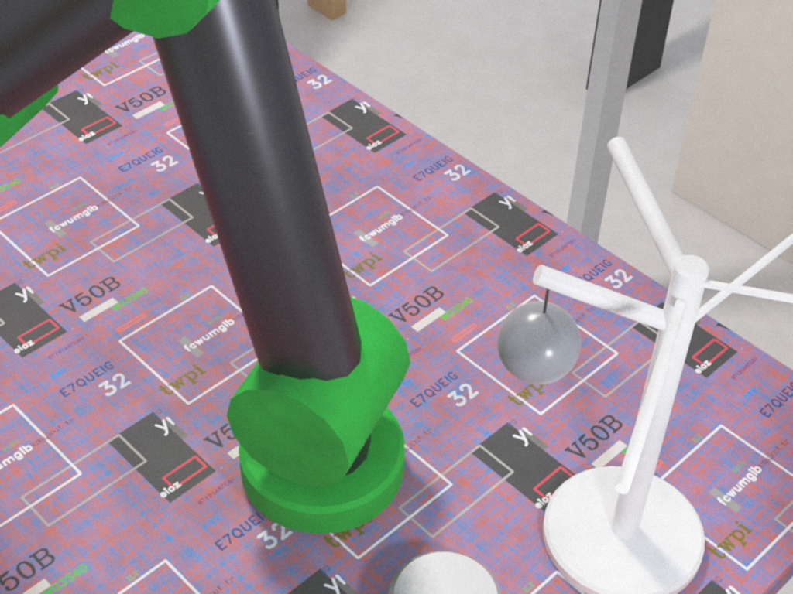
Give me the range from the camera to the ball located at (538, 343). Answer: around 0.9 m
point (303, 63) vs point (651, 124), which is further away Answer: point (651, 124)
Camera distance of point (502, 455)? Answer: around 1.1 m
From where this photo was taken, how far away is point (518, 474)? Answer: around 1.1 m
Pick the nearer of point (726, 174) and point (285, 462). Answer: point (285, 462)
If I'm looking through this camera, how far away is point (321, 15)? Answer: around 3.2 m
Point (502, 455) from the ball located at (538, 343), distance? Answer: around 0.3 m
